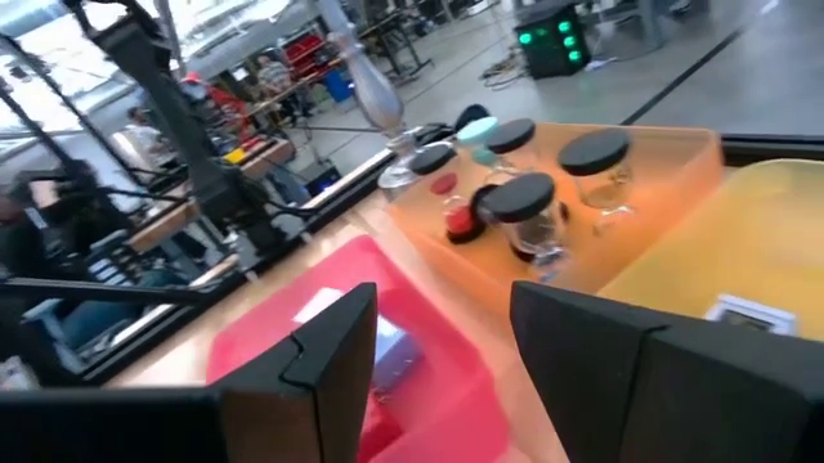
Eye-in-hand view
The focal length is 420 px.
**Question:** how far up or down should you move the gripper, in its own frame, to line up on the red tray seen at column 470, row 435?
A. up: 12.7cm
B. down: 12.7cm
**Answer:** B

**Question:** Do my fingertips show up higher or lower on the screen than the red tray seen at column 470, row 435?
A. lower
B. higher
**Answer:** B

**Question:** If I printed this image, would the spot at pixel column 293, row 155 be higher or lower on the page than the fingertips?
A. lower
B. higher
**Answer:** B

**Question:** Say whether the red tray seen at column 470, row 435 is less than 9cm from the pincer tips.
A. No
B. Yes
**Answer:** A

